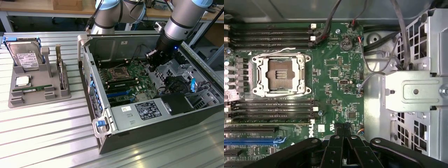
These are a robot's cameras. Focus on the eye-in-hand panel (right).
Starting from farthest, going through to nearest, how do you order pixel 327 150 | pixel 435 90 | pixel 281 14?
pixel 281 14 > pixel 435 90 > pixel 327 150

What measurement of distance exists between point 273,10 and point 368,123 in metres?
0.244

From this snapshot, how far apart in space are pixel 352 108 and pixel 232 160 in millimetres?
234

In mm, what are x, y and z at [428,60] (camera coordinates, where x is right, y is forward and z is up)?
(113, 166, 31)

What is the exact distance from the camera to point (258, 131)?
23.7cm

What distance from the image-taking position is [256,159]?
24.3 cm

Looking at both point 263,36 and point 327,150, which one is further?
point 263,36

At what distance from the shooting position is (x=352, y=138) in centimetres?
11.0

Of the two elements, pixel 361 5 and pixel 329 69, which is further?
pixel 329 69

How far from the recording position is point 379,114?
25.6 centimetres

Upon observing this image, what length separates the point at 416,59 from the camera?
188mm

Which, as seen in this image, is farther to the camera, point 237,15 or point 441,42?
point 237,15

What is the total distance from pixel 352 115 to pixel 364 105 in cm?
3.2

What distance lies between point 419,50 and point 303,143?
185 mm

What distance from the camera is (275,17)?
8.90 inches

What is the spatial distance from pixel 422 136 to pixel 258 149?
26.4 cm

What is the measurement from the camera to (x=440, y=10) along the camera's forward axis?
16.3cm

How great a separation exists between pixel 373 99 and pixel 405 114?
59 millimetres

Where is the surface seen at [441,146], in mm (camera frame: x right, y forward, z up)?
(130, 168, -75)

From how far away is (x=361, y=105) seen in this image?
0.793 ft

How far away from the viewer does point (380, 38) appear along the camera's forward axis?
25.7cm

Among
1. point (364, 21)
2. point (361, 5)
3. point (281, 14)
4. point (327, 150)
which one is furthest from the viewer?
point (364, 21)

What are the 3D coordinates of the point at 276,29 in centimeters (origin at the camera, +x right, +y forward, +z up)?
(-10.2, 23.6, 9.7)
